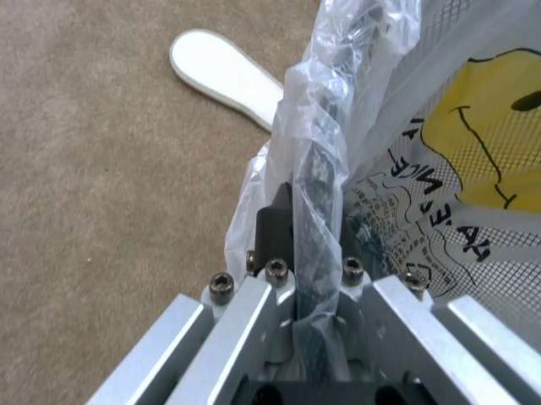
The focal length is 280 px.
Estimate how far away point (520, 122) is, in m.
0.17
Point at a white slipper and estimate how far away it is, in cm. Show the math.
Pixel: (207, 61)
Endpoints: (214, 98), (242, 51)
Size in pixels = sqrt((242 - 214)^2 + (98 - 51)^2) = 55 px
True size ≈ 10.0 cm
Depth = focal length * true size / size in pixels = 280 * 10.0 / 55 = 50.9 cm
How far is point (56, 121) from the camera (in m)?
0.44
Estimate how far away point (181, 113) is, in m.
0.50
